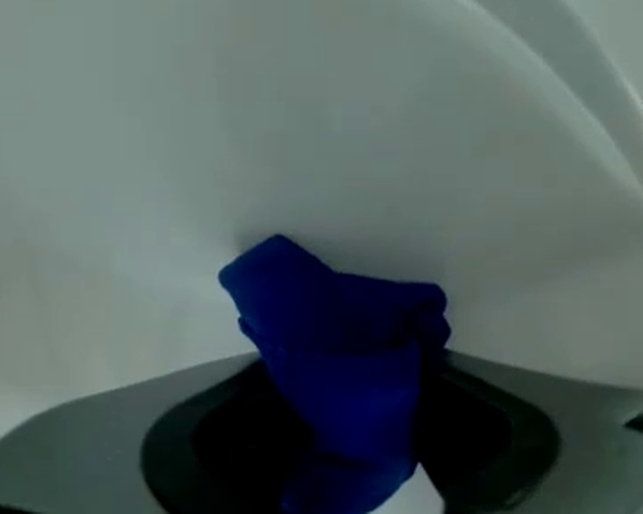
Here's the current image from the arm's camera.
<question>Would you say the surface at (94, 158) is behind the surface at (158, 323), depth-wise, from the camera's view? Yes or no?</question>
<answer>no</answer>
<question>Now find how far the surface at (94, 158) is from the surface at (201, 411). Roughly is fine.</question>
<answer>about 90 mm</answer>
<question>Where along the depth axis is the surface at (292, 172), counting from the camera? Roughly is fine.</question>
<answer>about 83 mm</answer>
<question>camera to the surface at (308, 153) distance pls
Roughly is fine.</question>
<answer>about 80 mm</answer>
